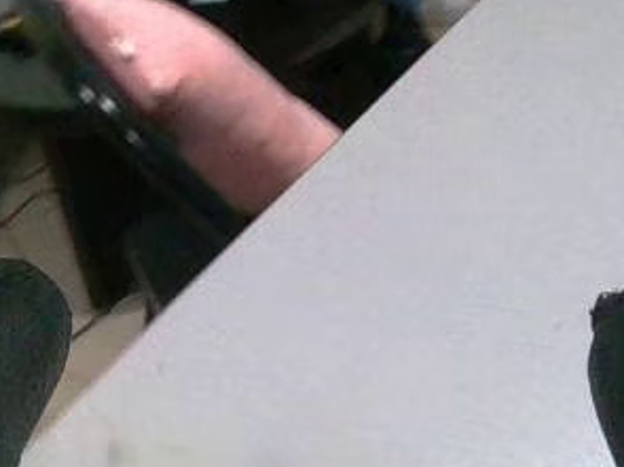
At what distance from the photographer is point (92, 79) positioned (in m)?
0.685

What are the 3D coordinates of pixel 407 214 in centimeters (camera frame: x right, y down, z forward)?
(4.3, -0.9, 40.2)

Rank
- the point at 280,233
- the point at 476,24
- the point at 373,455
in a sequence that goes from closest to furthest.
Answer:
1. the point at 373,455
2. the point at 280,233
3. the point at 476,24

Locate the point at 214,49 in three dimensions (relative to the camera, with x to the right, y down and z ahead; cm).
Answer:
(-8.8, -16.6, 78.2)

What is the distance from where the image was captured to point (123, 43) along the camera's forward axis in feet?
2.523

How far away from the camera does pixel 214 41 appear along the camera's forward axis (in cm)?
79.5

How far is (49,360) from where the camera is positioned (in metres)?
0.095

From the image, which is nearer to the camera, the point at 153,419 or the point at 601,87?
the point at 153,419

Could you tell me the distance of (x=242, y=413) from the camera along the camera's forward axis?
0.306 m

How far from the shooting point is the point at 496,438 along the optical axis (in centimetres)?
28.5

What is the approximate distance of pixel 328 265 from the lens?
375 mm

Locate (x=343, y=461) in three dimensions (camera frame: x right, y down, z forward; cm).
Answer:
(1.0, 7.4, 28.3)

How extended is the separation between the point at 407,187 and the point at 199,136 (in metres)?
0.378

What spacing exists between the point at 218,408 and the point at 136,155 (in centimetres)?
39.6

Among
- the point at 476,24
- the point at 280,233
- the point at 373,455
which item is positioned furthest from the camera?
the point at 476,24

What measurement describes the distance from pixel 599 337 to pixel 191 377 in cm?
24.0

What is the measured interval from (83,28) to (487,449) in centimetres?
64.5

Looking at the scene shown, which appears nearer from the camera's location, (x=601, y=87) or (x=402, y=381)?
(x=402, y=381)

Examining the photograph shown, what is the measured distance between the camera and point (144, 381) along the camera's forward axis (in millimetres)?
325

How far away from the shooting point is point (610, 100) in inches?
18.71

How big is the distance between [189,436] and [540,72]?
31.9 centimetres
